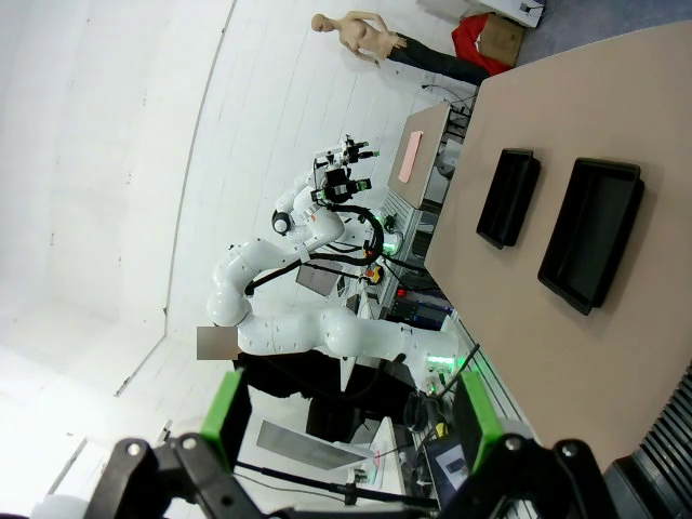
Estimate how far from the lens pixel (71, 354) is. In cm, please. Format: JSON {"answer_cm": 278.4}
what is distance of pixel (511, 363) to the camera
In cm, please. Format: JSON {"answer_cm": 57.4}
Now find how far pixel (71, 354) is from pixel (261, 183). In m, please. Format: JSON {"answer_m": 2.377}
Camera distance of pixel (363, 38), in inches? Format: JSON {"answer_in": 112.1}
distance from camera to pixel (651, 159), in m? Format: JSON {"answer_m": 0.353}
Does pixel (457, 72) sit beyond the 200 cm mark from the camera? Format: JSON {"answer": true}
